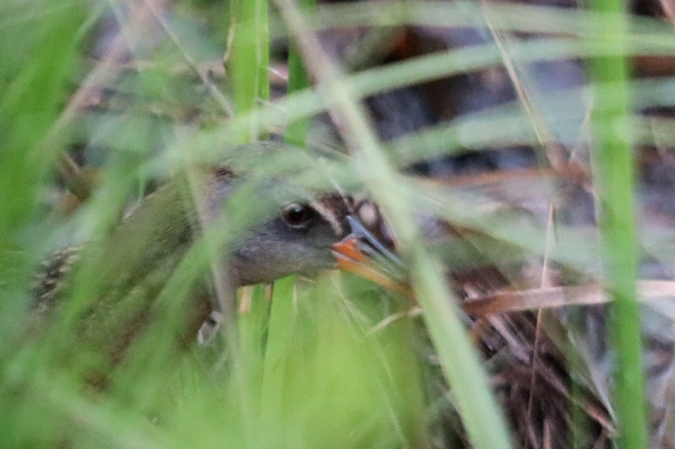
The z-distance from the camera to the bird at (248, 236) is 14.1 inches.
